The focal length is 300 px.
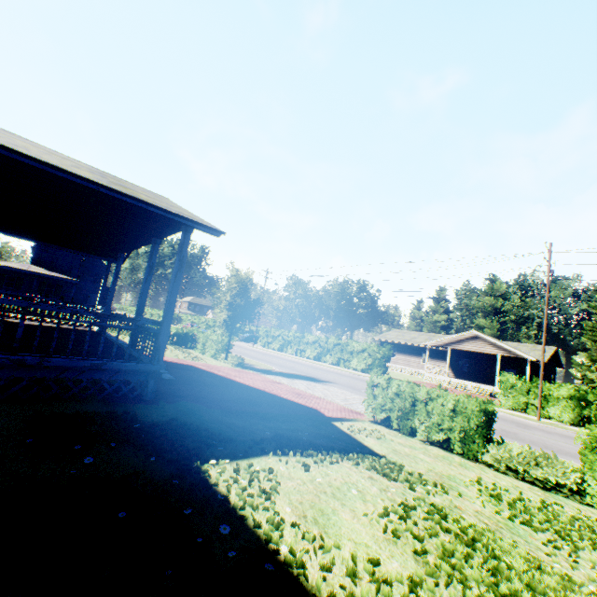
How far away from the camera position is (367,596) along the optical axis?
97.4 inches

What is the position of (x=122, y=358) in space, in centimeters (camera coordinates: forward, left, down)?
(749, 441, 151)

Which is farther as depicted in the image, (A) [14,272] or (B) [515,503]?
(A) [14,272]

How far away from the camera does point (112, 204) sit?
6.76 m

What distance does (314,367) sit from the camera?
29.2 meters

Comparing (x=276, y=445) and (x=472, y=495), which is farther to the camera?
(x=472, y=495)

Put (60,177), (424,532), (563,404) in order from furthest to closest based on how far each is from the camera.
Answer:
(563,404)
(60,177)
(424,532)

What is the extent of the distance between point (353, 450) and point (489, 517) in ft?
9.11

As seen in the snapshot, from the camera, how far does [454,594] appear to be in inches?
104

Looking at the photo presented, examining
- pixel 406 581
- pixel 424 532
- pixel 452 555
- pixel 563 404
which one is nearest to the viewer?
pixel 406 581

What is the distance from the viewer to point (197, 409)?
6715 mm

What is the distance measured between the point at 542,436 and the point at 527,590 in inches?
632

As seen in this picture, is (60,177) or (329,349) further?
(329,349)

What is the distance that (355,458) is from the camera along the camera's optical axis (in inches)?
245

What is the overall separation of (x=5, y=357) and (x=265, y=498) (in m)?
5.12

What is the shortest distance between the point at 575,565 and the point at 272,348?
4136 cm

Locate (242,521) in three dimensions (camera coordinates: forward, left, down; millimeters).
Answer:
(3121, 590, 2336)

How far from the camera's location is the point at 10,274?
38.0m

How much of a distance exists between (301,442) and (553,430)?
18350mm

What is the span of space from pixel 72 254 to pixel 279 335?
31.4m

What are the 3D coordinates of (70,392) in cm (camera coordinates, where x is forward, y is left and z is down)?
(593, 453, 186)

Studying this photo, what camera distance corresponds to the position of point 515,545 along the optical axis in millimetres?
4039

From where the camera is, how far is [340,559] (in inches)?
112
